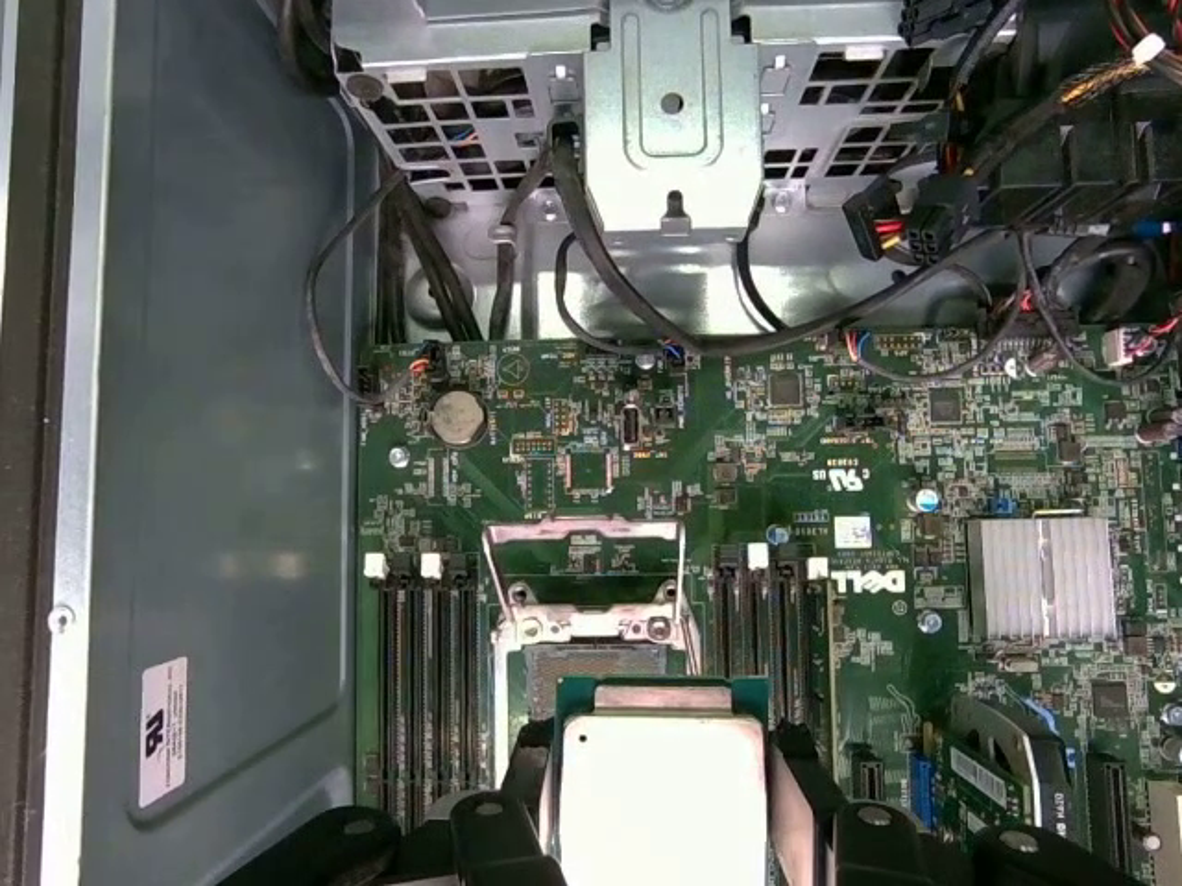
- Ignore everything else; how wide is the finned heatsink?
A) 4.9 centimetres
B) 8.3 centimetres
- A
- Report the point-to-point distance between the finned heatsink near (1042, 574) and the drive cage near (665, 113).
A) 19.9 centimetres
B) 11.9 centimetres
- A
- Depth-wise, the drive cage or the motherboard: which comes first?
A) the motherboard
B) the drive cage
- B
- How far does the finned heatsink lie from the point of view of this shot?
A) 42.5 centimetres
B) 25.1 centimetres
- B
